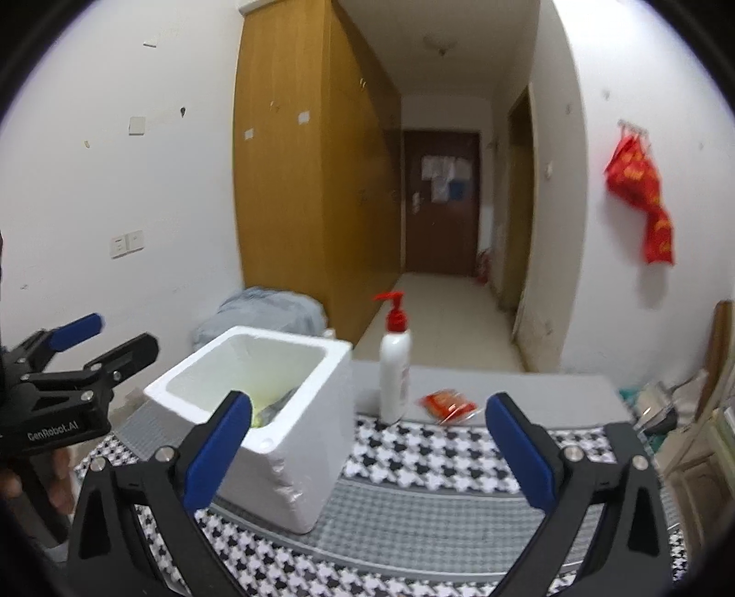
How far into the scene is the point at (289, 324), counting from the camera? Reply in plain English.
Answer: The point at (289, 324) has a depth from the camera of 131.1 cm.
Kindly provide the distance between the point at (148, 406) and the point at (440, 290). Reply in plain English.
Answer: Taking depth into account, the point at (148, 406) and the point at (440, 290) are 316.5 cm apart.
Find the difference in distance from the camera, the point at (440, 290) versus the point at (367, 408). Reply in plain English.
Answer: The camera's distance to the point at (440, 290) is greater than its distance to the point at (367, 408) by 281.9 cm.
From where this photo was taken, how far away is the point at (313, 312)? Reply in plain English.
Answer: Measured from the camera, the point at (313, 312) is 146.3 cm away.
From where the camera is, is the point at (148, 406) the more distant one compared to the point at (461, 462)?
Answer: Yes.
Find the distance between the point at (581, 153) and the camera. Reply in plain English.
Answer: Looking through the camera, the point at (581, 153) is about 84.0 cm away.
